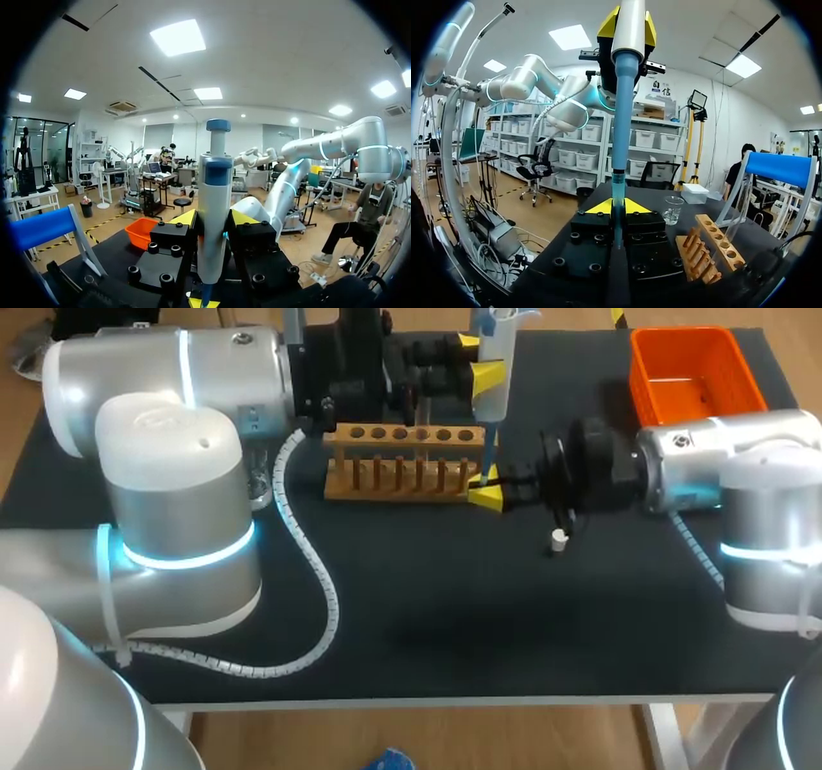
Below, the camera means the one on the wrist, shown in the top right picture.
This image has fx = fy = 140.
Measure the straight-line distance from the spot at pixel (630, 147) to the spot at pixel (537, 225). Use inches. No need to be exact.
Approx. 62in.
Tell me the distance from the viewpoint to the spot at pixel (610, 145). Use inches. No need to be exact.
Approx. 75in.
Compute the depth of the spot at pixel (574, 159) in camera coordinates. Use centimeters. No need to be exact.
Approx. 199cm.
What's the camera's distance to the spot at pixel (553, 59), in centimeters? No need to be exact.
Approx. 220cm.
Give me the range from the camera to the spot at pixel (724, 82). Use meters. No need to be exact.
Approx. 2.02m.
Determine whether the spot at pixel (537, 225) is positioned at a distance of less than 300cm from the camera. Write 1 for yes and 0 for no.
1
